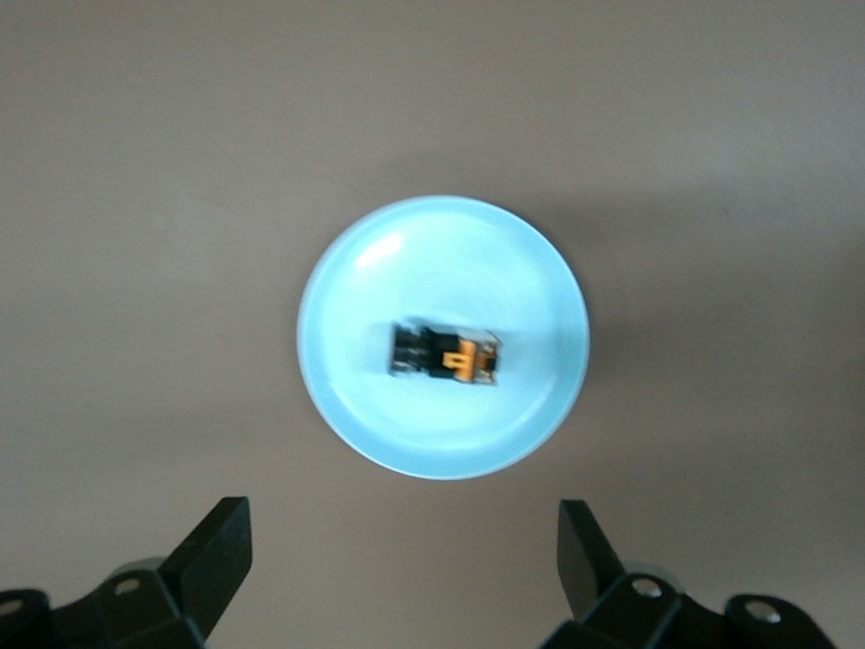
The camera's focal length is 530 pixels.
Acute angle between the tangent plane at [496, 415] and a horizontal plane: 4°
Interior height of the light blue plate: 14 millimeters
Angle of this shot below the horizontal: 80°
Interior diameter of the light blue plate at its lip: 177 millimeters
